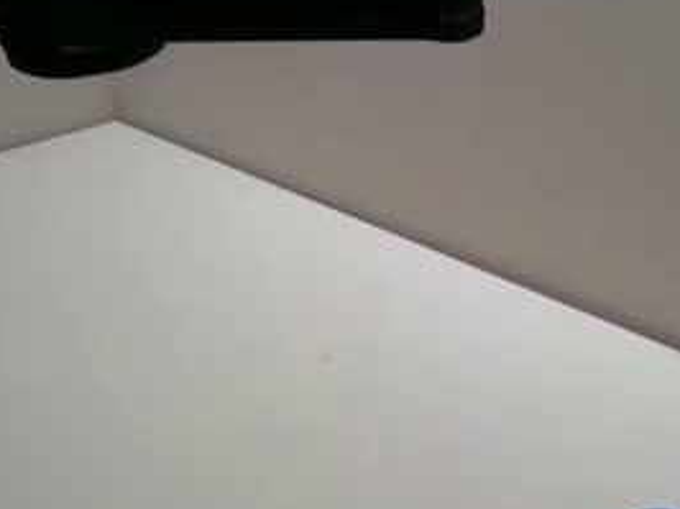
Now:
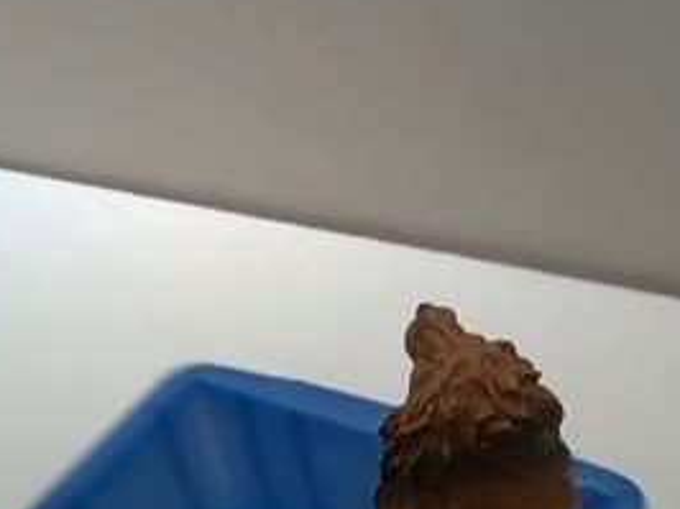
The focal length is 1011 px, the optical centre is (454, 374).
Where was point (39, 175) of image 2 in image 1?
[459, 260]
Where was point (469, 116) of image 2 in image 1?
out of view
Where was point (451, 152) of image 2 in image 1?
out of view
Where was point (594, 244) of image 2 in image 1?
out of view
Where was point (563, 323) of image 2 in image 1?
out of view
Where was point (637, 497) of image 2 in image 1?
out of view
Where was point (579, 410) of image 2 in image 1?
out of view
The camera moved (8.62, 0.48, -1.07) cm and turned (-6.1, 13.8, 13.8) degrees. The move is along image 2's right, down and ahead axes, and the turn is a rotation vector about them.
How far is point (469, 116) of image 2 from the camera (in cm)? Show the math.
In image 1: out of view, so can't triangulate
Estimated depth ≈ 49.7 cm
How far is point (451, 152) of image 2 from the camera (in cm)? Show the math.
In image 1: out of view, so can't triangulate
Estimated depth ≈ 51.3 cm
